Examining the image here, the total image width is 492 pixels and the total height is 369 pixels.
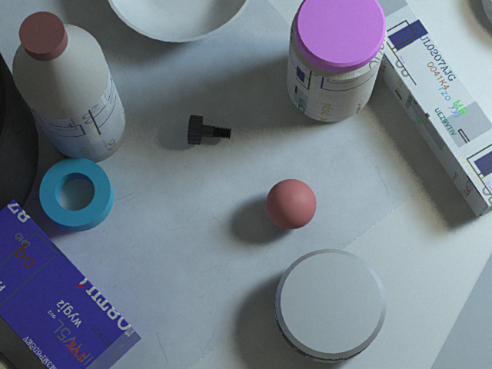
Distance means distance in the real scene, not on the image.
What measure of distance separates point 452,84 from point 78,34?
30.4 centimetres

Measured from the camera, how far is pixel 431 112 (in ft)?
2.654

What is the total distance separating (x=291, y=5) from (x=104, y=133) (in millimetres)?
209

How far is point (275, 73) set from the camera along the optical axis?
2.819ft

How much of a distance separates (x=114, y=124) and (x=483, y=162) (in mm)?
292

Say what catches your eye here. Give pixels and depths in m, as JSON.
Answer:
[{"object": "jar", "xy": [334, 56], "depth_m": 0.733}]

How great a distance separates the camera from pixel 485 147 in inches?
31.52

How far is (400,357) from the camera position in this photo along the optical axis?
0.795 metres

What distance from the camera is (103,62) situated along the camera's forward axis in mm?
720

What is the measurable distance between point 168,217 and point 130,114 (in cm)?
9.5

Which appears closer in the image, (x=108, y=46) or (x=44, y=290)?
(x=44, y=290)

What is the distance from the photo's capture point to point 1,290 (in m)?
0.738

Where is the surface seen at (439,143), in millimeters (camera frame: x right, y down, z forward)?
(155, -33, 814)

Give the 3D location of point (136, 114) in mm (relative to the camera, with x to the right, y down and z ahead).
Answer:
(-92, -58, 850)

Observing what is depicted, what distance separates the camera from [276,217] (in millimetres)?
795

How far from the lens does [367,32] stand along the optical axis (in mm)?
738

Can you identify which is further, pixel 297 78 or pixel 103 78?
pixel 297 78

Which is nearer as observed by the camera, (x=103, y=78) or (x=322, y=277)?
(x=103, y=78)
